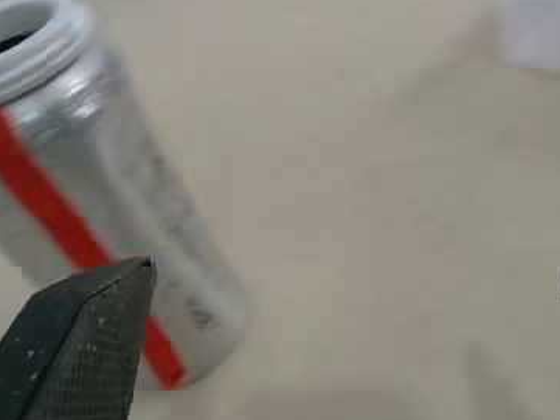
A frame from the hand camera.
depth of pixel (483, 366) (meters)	0.16
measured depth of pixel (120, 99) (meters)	0.15
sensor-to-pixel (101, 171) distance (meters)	0.15
